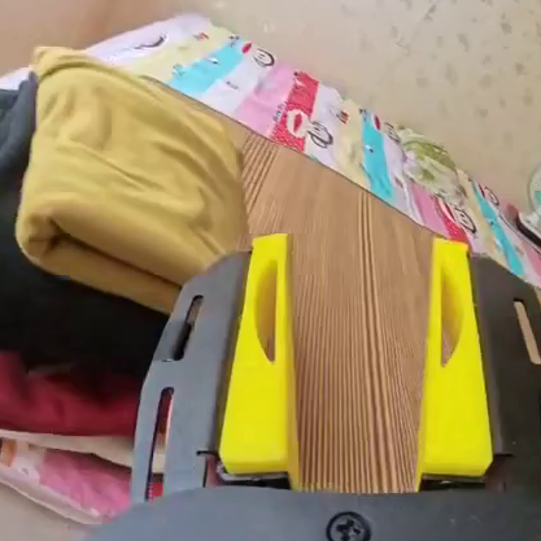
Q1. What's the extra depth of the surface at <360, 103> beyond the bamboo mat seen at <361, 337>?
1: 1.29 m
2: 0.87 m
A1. 2

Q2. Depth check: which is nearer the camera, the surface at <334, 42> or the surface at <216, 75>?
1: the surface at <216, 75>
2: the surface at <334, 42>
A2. 1

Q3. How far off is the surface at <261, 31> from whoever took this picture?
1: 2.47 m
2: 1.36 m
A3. 2

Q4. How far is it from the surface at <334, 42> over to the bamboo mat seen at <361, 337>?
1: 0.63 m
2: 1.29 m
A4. 2

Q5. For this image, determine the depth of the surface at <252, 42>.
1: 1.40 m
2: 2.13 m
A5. 1

